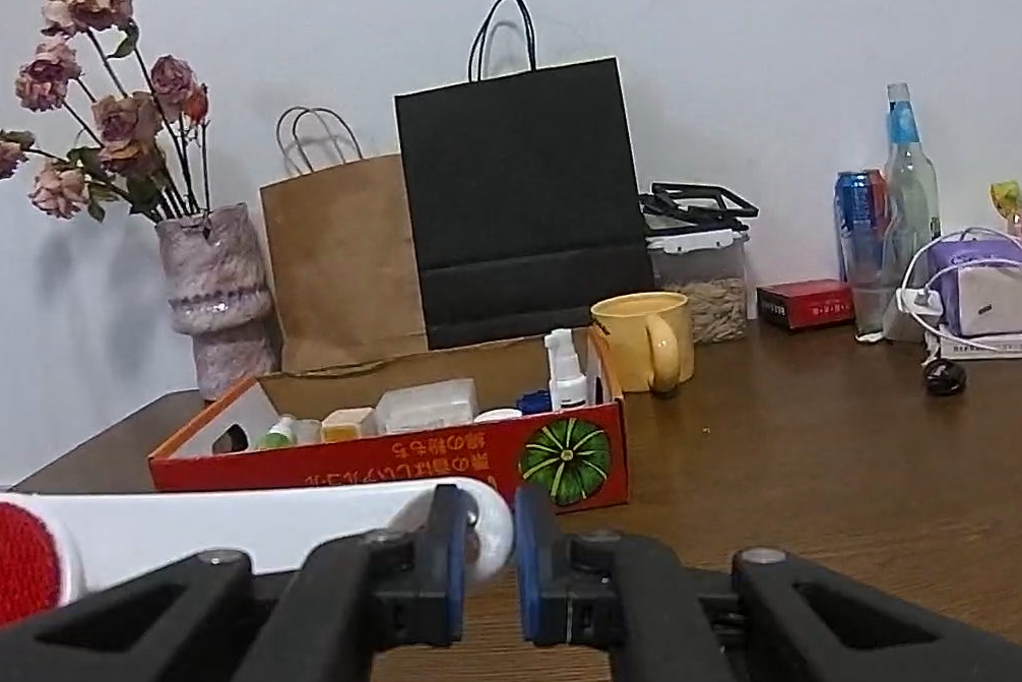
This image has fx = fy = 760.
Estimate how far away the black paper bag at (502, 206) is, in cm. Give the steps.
Real span ~ 25.2 cm
Edge pixels: (411, 221), (636, 186)
Span in pixels = sqrt((636 - 411)**2 + (221 - 186)**2) = 228 px
Distance from the camera = focal length * real span / span in pixels = 760 * 25.2 / 228 = 84.0 cm
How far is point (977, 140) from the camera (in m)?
0.810
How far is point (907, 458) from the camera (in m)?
0.454
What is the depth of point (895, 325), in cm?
68.5
